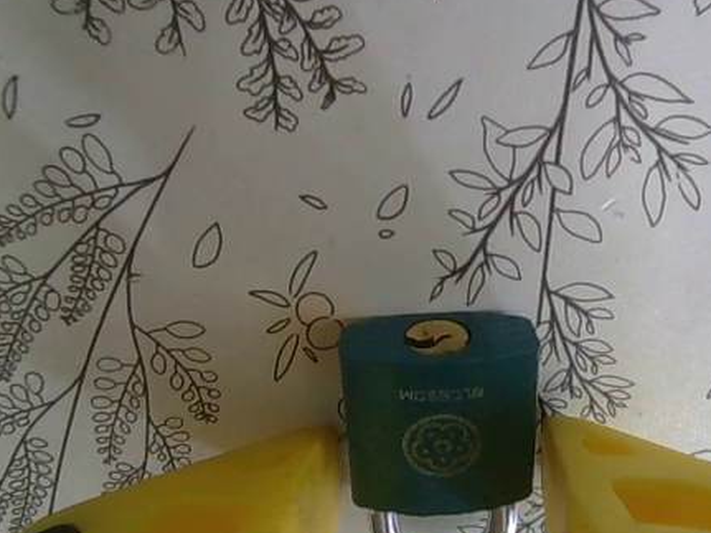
Q: Say how far the spot at pixel (688, 114) is from the teal padlock located at (441, 416). (Unit: cm)
A: They're about 4.8 cm apart.
Q: What depth does the camera see the spot at pixel (527, 127) at? (Unit: cm)
A: Approximately 7.4 cm.
Q: Let me check the distance from the spot at pixel (527, 127) to the spot at pixel (167, 75). (Unit: cm)
A: ~4.2 cm
